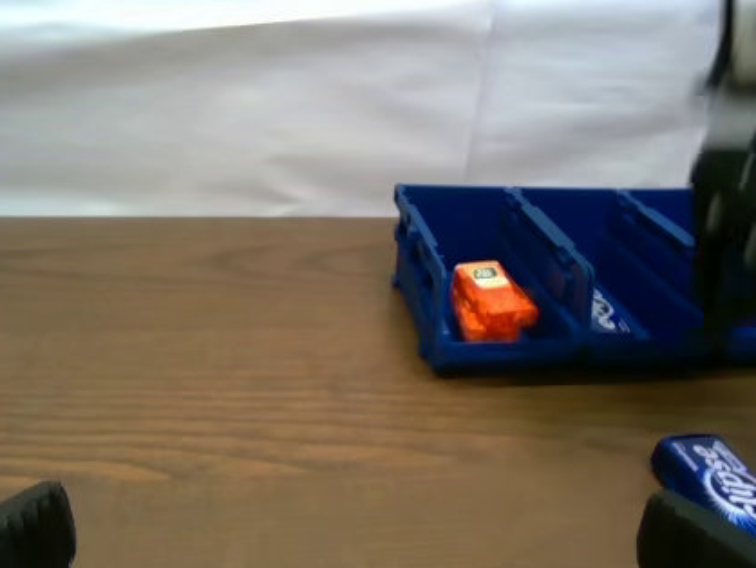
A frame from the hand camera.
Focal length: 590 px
- Along the tool's pointing axis, how far past the tip is the blue tray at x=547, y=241? Give it in centimetres. Digits only.
= 32.9
- how much left or right till im lined up with the blue tray
Give it in centimetres. Digits only. Positive means right.
= 12.3
- Give the straight-line distance between the orange candy and the tool tip. Give it in centimetres. Digits only.
= 31.9
